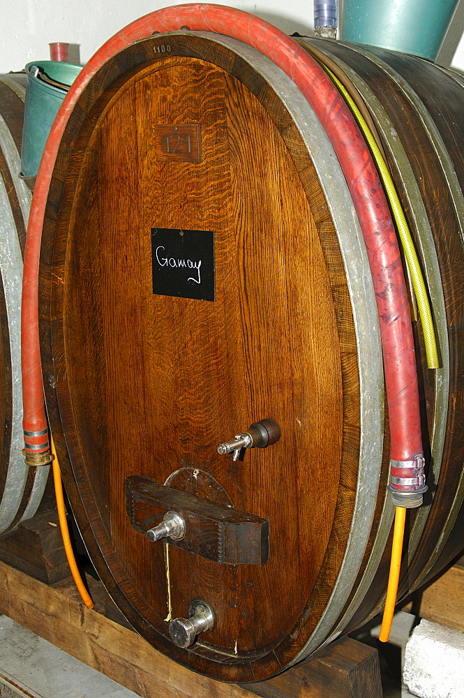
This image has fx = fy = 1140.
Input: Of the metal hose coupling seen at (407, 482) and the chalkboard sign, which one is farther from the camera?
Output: When the chalkboard sign and the metal hose coupling seen at (407, 482) are compared by camera distance, the farther is the chalkboard sign.
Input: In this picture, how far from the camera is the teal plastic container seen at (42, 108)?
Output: The distance from the camera to the teal plastic container seen at (42, 108) comes out to 2.86 m.
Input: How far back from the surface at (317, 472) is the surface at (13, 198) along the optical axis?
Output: How much farther the surface at (13, 198) is than the surface at (317, 472) from the camera: 0.68 m.
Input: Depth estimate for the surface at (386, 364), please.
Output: In camera coordinates, the surface at (386, 364) has a depth of 2.15 m.
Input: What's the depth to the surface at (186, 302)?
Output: The surface at (186, 302) appears at a camera distance of 2.54 m.
